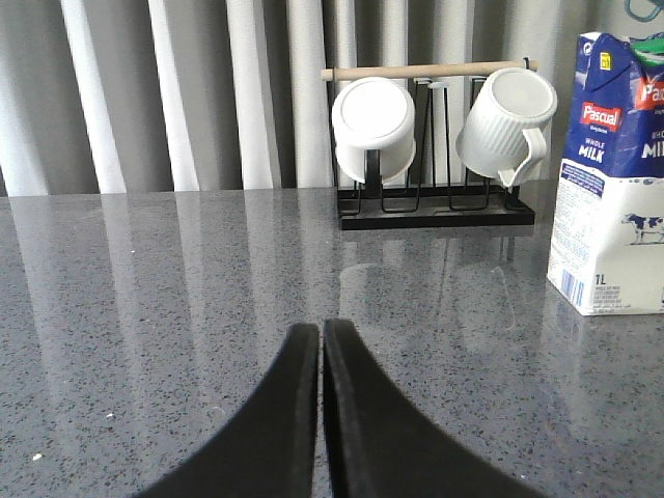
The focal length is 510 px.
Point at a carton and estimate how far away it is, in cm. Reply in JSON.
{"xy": [607, 239], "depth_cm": 37.0}
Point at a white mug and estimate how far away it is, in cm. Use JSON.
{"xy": [501, 144], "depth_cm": 53.6}
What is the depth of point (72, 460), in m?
0.28
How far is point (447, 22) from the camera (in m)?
0.70
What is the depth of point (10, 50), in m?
0.73
